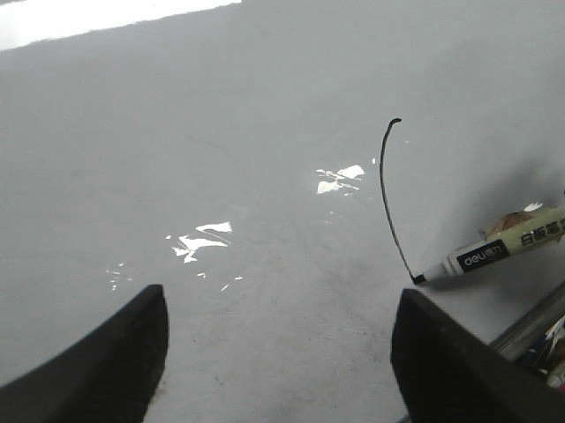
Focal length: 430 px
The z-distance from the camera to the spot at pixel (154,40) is 21.8 centimeters.
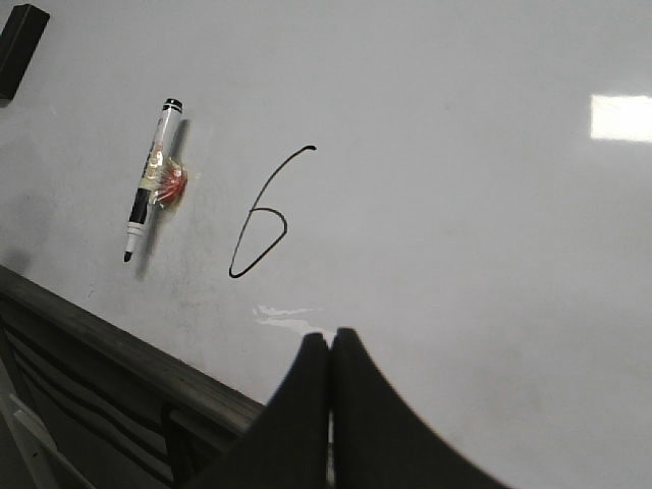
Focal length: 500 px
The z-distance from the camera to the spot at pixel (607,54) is 26.6 centimeters.
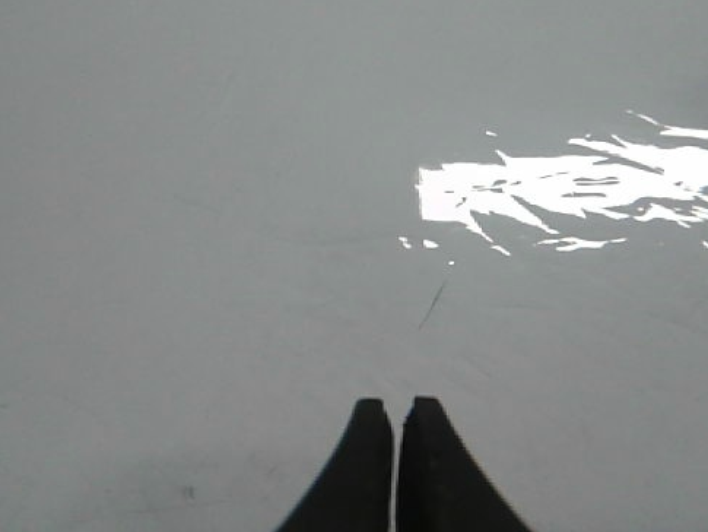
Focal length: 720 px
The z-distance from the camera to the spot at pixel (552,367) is 20.1 centimeters.
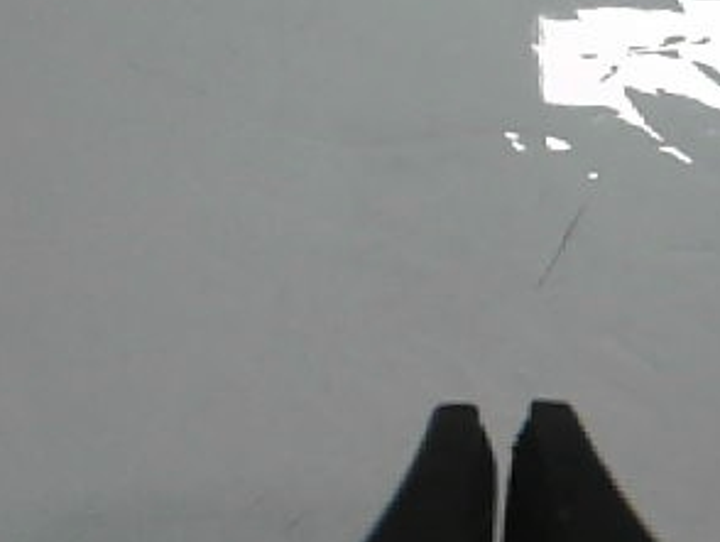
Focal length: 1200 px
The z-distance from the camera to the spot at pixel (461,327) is 20.7 centimeters.
